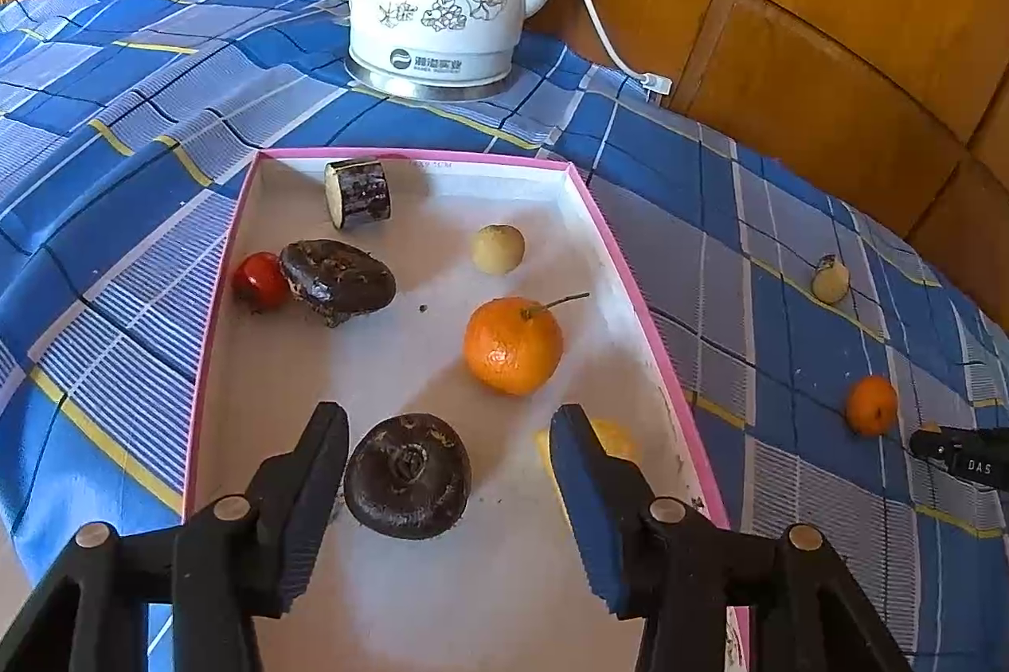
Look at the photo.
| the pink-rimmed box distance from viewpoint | 13.6 cm. |
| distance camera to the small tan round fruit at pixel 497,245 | 24.1 cm. |
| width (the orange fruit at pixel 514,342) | 4.0 cm. |
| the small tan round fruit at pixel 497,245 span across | 2.7 cm. |
